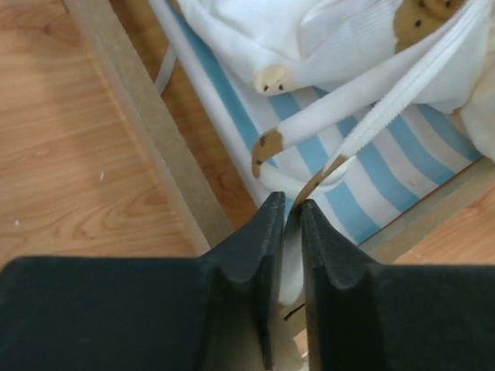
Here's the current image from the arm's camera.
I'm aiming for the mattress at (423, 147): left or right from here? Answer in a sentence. For alignment with the mattress, the direction of travel is right.
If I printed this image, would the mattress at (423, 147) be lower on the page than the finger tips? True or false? False.
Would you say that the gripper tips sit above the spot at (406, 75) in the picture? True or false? False.
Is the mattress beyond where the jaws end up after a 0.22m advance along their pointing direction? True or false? False.
